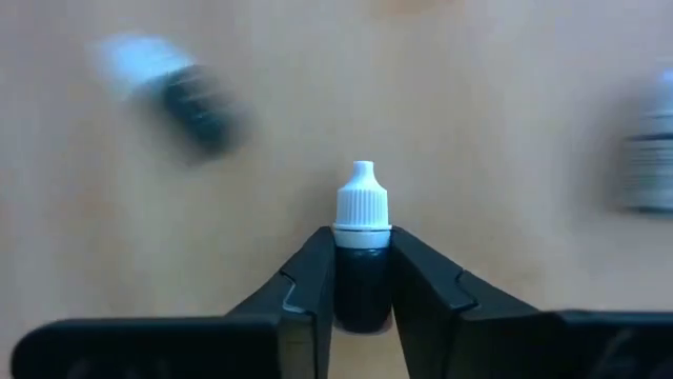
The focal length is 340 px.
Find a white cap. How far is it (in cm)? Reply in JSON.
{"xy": [361, 225], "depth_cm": 9.0}
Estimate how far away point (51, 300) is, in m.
0.104
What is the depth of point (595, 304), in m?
0.103
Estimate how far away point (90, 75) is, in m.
0.106
